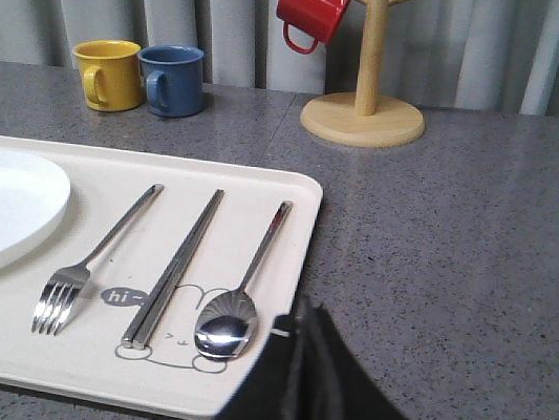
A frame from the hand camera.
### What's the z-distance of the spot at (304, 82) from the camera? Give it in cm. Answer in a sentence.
The range from the camera to the spot at (304, 82) is 71.4 cm.

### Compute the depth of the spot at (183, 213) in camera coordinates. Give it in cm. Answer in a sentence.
The spot at (183, 213) appears at a camera distance of 43.9 cm.

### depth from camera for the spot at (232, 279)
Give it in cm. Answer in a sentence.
The distance from the camera to the spot at (232, 279) is 37.0 cm.

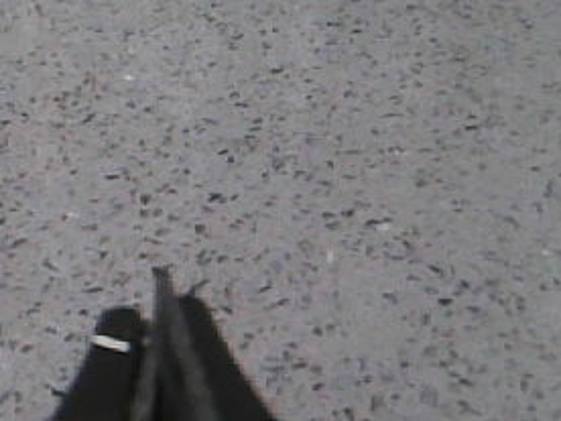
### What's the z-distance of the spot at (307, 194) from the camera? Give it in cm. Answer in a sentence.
The range from the camera to the spot at (307, 194) is 22.0 cm.

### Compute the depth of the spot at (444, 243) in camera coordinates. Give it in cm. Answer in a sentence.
The spot at (444, 243) appears at a camera distance of 21.1 cm.

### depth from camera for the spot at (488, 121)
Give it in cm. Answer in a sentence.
The distance from the camera to the spot at (488, 121) is 24.5 cm.

